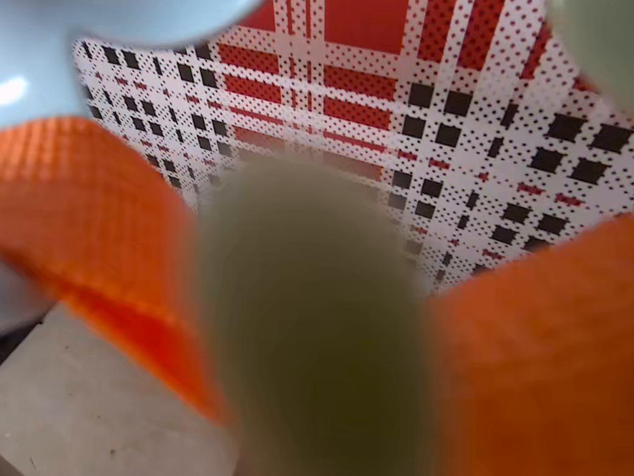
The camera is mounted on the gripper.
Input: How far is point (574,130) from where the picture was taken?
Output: 34 centimetres
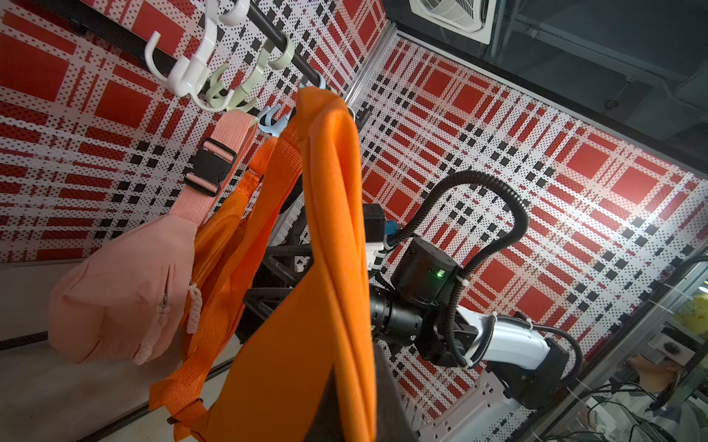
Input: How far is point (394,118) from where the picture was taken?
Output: 87 centimetres
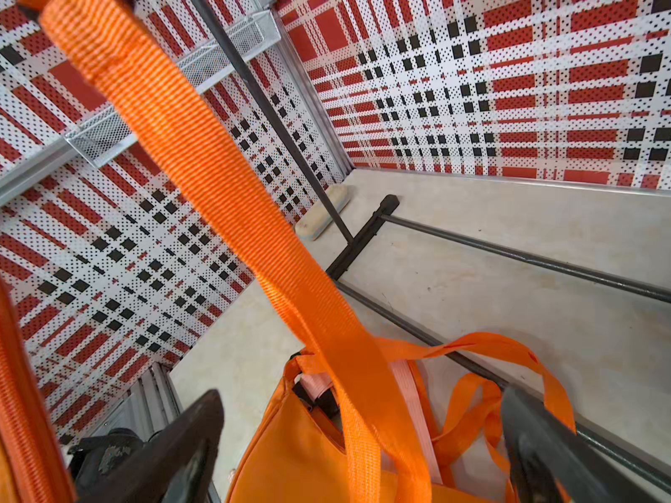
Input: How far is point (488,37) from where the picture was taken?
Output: 43 centimetres
